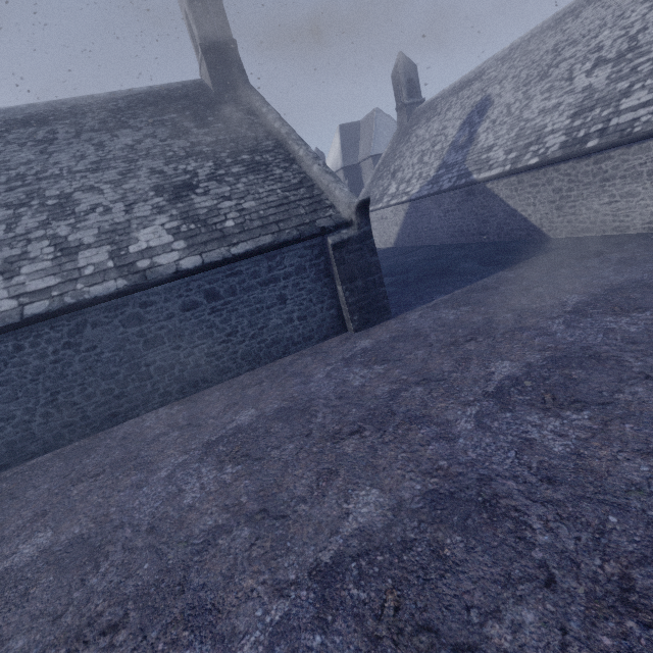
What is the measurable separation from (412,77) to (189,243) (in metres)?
26.3

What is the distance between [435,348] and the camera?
676cm

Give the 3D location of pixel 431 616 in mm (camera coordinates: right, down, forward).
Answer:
(810, 2249, 2529)

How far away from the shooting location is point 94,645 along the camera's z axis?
3.03m

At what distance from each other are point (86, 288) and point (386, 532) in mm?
7276

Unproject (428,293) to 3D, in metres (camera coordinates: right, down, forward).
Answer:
(3.27, -1.07, 10.52)

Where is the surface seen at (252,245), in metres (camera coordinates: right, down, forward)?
(-1.75, -1.92, 7.75)

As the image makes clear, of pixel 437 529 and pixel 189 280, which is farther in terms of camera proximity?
pixel 189 280

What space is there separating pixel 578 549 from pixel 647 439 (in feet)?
5.45

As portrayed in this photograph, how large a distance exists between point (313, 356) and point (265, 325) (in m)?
1.46

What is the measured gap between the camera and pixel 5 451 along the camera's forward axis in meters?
6.87

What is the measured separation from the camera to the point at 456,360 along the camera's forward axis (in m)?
6.06

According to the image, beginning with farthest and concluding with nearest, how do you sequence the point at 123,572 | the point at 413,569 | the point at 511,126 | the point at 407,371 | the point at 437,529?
the point at 511,126 > the point at 407,371 > the point at 123,572 > the point at 437,529 > the point at 413,569

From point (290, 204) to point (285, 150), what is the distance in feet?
8.32

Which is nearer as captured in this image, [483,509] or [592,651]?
[592,651]

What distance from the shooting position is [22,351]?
6.65 metres

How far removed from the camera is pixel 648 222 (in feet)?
33.0

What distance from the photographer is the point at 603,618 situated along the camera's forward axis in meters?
2.25

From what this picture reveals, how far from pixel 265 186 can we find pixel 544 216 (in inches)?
433

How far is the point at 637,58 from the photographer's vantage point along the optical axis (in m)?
10.6

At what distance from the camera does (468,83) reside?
20.0 meters

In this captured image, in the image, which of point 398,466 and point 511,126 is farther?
point 511,126

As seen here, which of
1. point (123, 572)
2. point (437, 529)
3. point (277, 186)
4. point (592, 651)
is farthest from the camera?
point (277, 186)
